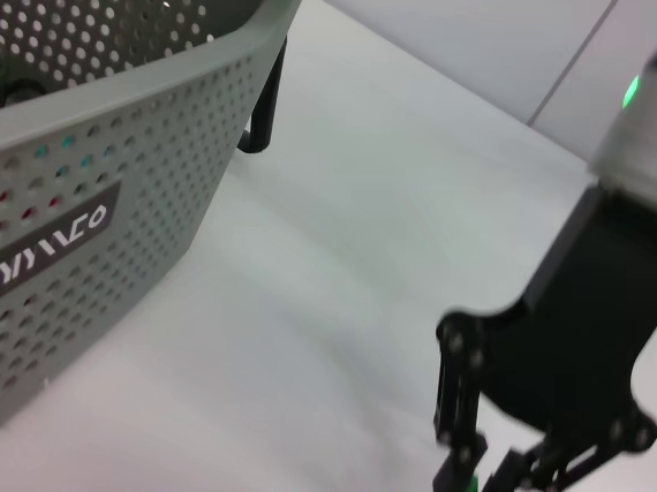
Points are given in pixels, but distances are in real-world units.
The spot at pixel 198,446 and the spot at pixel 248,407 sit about 3.4 centimetres from each other.
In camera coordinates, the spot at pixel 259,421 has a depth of 32.6 centimetres.
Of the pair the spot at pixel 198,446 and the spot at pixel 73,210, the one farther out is the spot at pixel 198,446.
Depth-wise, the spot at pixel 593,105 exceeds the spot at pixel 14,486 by 55.0 centimetres.
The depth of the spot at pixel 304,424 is 33.6 centimetres.
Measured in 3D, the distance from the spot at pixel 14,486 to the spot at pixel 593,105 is 73.1 centimetres.
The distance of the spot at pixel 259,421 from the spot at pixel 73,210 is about 15.3 centimetres.
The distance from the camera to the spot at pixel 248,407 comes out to 32.9 centimetres.
